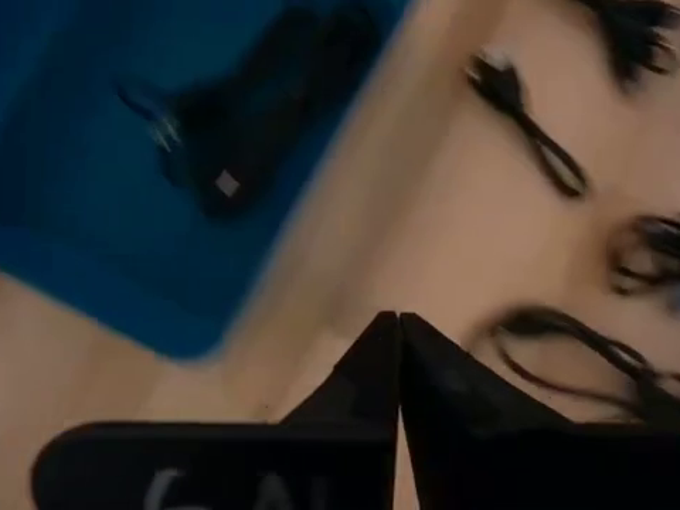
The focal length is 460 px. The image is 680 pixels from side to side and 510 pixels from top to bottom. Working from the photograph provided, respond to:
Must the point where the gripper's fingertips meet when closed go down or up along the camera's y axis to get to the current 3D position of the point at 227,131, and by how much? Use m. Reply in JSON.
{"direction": "up", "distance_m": 0.087}

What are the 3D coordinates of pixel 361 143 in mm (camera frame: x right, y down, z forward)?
(14, -69, 284)

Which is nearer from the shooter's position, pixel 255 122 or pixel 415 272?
pixel 255 122

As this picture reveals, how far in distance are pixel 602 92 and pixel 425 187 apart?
144 mm

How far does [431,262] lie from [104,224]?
0.193m

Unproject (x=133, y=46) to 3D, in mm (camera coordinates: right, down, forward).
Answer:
(-120, -122, 274)

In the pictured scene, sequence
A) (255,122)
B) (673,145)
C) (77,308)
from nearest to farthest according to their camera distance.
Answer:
(77,308) → (255,122) → (673,145)

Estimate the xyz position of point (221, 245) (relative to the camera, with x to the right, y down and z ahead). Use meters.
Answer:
(-0.069, -0.005, 0.271)

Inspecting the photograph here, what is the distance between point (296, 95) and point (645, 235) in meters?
0.241

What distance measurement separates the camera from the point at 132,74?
27.2 cm

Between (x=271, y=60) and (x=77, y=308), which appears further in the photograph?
(x=271, y=60)

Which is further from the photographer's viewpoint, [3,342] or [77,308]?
[3,342]

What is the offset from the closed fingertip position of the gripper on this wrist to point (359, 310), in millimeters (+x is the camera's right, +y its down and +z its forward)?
(-4, 14, 168)

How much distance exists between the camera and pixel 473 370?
0.245ft

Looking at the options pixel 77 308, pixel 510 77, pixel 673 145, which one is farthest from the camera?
pixel 673 145

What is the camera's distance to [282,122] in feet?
0.857

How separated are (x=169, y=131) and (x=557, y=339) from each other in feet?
0.870

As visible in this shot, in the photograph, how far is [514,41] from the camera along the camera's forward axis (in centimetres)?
29.9

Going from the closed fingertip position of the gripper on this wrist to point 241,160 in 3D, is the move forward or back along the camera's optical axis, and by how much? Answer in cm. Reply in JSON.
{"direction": "forward", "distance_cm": 14.3}

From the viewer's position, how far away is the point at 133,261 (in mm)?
266

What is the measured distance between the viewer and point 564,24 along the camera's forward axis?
0.303 metres

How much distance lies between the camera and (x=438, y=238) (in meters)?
0.285

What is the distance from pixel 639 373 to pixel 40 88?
1.290ft

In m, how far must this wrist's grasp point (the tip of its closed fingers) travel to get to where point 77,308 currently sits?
0.159

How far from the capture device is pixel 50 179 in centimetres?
26.4

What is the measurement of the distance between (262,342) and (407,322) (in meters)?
0.186

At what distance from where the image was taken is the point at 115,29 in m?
0.273
